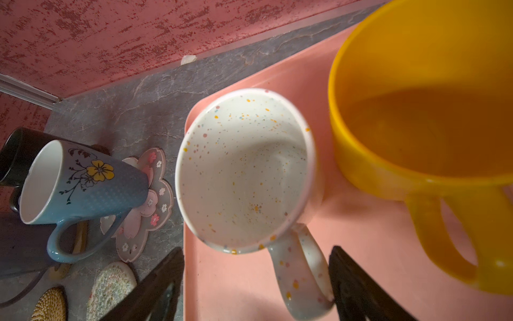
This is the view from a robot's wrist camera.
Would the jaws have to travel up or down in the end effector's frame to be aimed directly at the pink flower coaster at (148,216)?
Down
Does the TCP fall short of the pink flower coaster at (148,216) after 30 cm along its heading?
No
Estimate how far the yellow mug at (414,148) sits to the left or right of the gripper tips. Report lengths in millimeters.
128 mm right
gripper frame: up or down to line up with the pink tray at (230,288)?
Down
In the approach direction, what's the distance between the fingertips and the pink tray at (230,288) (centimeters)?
4.4 cm
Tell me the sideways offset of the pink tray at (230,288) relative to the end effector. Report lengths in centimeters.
2.1 cm left
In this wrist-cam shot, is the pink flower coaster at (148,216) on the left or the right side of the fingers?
Left
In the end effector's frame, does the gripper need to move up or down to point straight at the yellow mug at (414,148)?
Up
